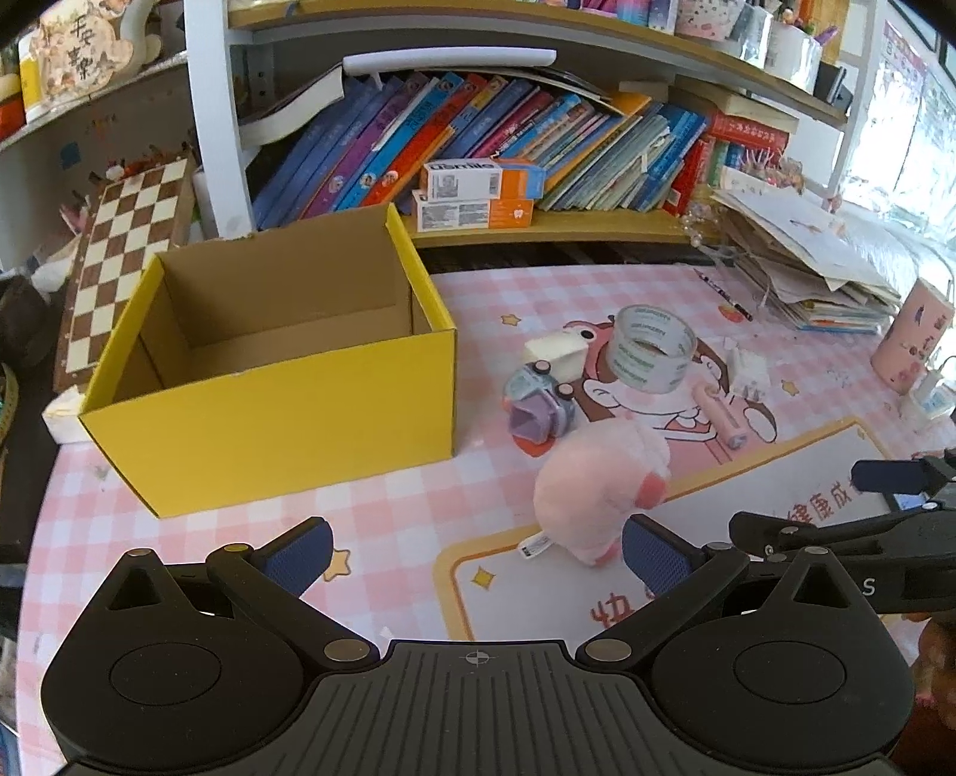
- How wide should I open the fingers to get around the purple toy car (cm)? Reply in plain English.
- About 5.0 cm across.
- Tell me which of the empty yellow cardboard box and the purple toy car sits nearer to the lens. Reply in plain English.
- Pretty sure it's the empty yellow cardboard box.
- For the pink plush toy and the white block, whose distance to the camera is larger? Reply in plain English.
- The white block sits farther back.
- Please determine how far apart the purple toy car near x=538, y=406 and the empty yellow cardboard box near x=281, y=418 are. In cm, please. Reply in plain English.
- approx 17.8 cm
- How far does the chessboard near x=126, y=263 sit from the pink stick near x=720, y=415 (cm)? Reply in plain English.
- Looks like 60.4 cm.
